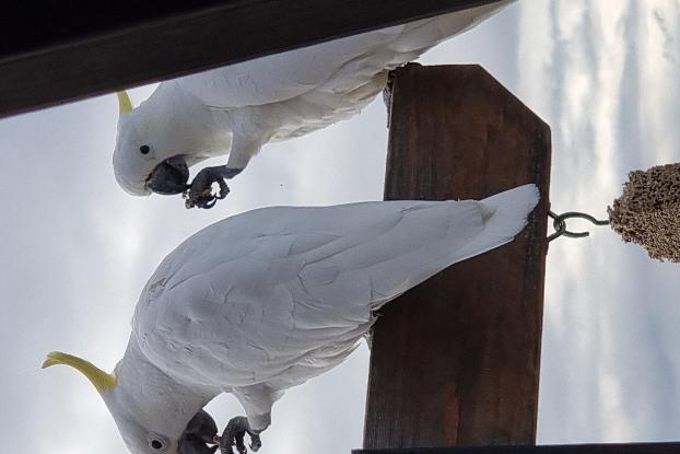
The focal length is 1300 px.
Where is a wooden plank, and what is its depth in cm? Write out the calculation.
Position in the image: (478, 299)
Opposite edges: (455, 443), (471, 66)
Apparent size = sqrt((471 - 455)**2 + (443 - 66)**2) = 377 px
Actual size ~ 32.0 cm
Distance = focal length * actual size / apparent size = 1300 * 32.0 / 377 = 110.3 cm
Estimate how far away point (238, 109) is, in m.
1.298
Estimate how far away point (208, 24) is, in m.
0.661
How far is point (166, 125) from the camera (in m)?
1.330
